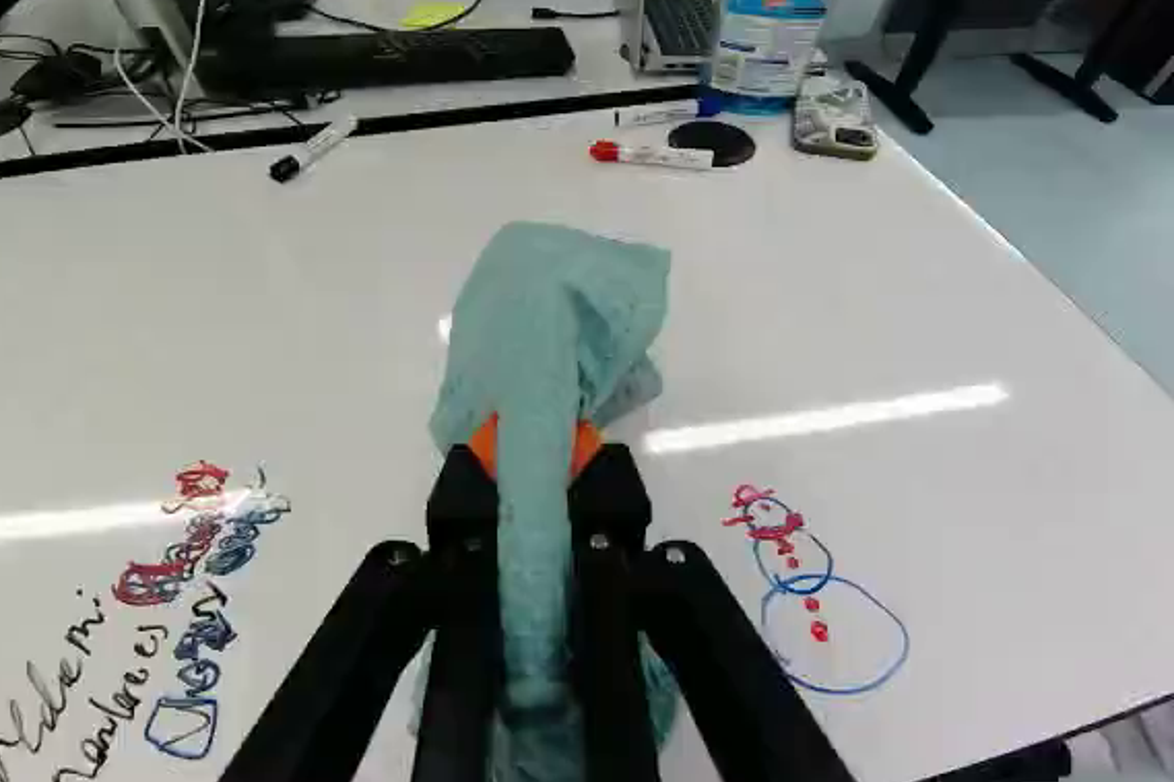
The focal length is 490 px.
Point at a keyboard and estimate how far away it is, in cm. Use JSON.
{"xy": [386, 56], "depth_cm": 59.6}
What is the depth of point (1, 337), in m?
0.37
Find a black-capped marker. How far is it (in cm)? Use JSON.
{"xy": [312, 149], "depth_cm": 51.0}
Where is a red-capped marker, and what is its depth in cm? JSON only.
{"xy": [659, 155], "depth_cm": 49.1}
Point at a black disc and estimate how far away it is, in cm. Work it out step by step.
Location: (716, 141)
Edge pixels: (669, 143), (754, 143)
Apparent size = 754 - 669 = 85 px
Real size ≈ 8.8 cm
Depth = focal length * real size / apparent size = 490 * 8.8 / 85 = 50.7 cm
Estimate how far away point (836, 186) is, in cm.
47.0
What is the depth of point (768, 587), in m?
0.26
